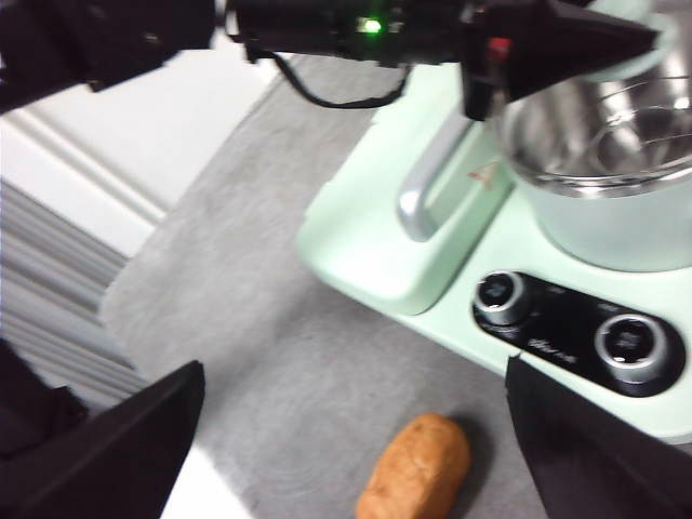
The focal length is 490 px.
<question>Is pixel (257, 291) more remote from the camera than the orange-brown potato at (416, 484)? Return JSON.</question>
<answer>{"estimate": true}</answer>
